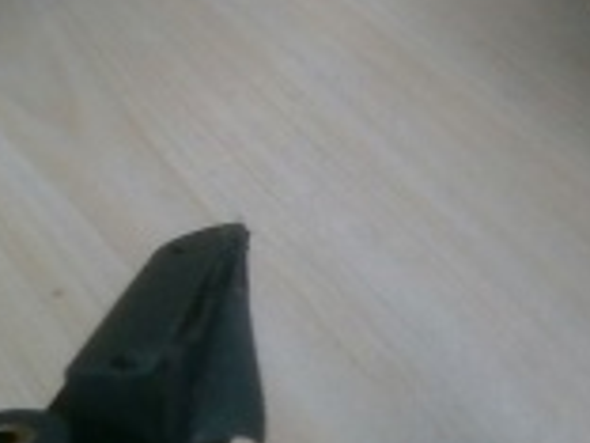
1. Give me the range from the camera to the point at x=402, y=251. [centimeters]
16.6
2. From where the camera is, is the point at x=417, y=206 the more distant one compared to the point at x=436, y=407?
Yes
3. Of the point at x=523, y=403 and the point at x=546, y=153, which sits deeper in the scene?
point at x=546, y=153
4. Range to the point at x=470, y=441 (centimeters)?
14.2
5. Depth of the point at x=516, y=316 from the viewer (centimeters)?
15.5
